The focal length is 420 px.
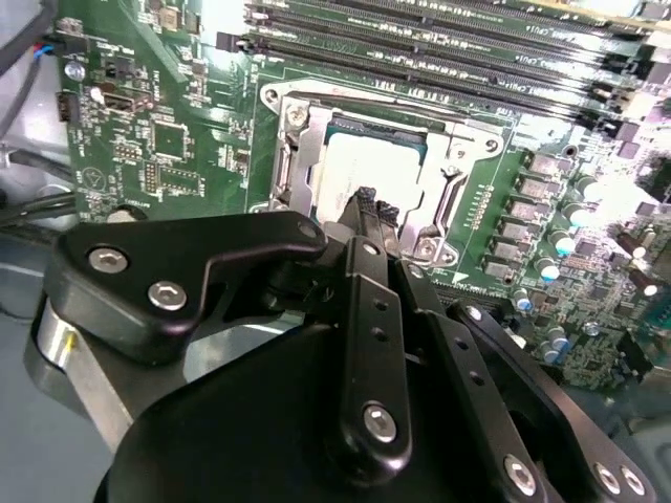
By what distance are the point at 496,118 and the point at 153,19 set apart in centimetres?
14.4

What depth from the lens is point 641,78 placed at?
0.462ft

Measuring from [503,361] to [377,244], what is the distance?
47 mm

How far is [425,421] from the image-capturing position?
0.076 m

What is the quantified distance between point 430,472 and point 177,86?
6.85 inches

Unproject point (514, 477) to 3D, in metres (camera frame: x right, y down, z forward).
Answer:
(0.027, 0.035, 0.062)

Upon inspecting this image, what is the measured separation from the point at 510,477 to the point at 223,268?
2.54 inches

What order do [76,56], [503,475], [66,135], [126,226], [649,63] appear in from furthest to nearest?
[66,135], [76,56], [649,63], [126,226], [503,475]

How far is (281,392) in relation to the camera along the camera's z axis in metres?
0.070

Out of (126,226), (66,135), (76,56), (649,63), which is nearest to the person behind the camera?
(126,226)

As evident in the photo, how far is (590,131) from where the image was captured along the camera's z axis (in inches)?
6.49

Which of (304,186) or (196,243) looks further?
(304,186)

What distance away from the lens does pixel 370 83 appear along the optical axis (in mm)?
165

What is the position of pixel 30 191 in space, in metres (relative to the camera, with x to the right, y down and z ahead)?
(-0.171, -0.033, 0.232)

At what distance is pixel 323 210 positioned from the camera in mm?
188

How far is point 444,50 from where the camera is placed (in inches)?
6.13

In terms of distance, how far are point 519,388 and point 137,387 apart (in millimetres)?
82

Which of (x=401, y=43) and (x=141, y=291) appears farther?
(x=401, y=43)

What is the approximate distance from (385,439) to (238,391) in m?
0.024

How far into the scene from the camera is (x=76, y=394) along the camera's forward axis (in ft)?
0.254

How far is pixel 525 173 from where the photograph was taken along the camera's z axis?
175mm

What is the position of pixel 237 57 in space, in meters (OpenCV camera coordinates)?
(-0.039, -0.078, 0.168)

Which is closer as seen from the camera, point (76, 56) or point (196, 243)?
point (196, 243)
